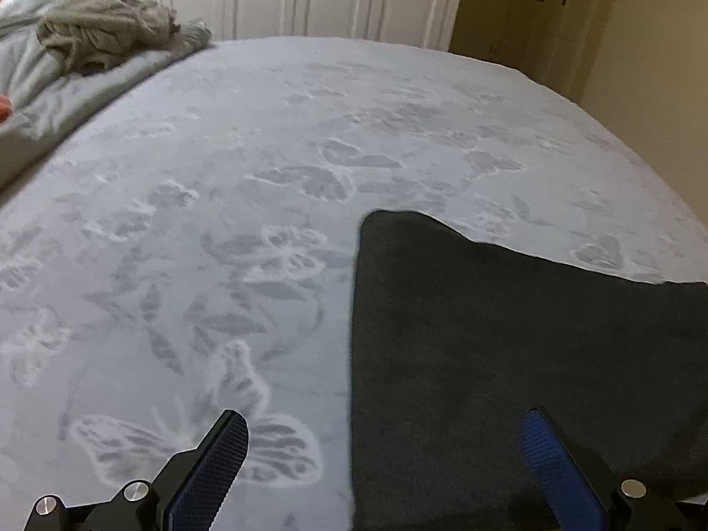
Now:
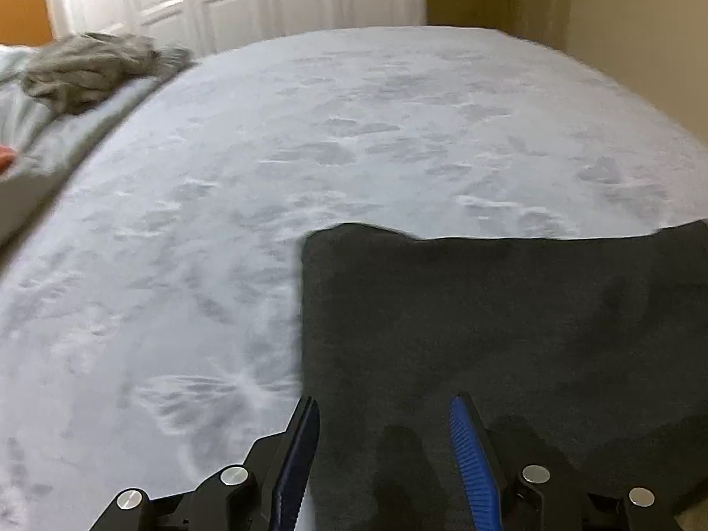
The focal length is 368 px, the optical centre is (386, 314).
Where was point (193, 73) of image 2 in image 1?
[207, 57]
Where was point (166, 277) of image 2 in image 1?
[124, 298]
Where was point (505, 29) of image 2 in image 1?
[525, 72]
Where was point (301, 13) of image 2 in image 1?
[328, 15]
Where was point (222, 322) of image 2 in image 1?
[170, 369]
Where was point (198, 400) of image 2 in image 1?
[136, 454]
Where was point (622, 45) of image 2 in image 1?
[639, 107]
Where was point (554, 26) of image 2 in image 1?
[576, 76]
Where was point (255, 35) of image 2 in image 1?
[278, 29]
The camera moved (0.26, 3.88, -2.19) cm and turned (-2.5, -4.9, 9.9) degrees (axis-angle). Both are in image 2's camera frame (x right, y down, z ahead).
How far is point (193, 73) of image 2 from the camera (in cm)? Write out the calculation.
Match in image 1: (207, 57)
Lens distortion: too large to triangulate
Estimated depth ≈ 85.9 cm
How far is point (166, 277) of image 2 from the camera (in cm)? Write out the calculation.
Match in image 1: (124, 298)
Lens distortion: too large to triangulate
Estimated depth ≈ 25.3 cm
